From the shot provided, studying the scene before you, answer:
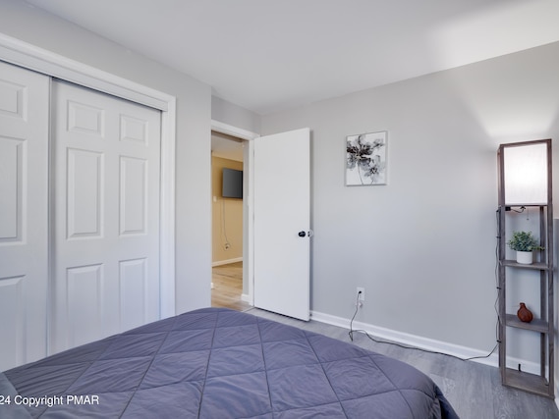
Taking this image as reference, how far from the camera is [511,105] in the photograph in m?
2.02

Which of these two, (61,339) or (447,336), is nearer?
(61,339)

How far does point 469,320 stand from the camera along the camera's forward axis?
7.15 feet

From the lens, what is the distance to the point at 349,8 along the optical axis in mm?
1643

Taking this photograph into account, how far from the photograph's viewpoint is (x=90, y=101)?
6.52ft

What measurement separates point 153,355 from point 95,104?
177 centimetres

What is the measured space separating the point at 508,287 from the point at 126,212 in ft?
9.63

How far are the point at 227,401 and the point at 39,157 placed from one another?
1.80 meters

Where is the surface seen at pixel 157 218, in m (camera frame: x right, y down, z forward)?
(-1.02, 0.07, 2.38)

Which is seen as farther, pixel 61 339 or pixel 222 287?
pixel 222 287

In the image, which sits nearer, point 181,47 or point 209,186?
point 181,47

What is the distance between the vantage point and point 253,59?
225 centimetres

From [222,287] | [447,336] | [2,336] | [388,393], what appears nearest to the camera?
[388,393]

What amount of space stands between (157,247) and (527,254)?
272 centimetres

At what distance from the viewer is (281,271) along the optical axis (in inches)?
123

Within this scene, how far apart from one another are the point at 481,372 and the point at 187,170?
9.24 feet

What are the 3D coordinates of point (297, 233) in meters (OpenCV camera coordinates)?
(0.20, 0.25, 2.99)

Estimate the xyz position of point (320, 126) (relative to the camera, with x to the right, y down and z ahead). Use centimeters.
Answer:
(46, -91, 302)

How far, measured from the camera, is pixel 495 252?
6.80 ft

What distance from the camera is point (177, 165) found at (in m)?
2.42

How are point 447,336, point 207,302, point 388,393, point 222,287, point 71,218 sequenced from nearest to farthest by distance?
point 388,393 → point 71,218 → point 447,336 → point 207,302 → point 222,287

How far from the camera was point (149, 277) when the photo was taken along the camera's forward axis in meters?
2.31

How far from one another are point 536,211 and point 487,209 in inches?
11.3
